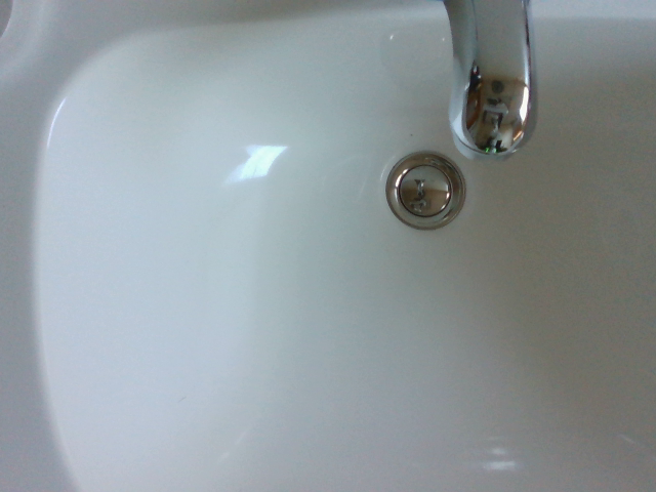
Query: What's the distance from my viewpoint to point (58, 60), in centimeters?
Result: Somewhere near 30 cm.
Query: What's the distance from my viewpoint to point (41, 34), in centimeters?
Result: Somewhere near 30 cm.
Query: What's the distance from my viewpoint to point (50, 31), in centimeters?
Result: Somewhere near 30 cm.
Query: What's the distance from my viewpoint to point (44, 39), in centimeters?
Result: Somewhere near 30 cm.
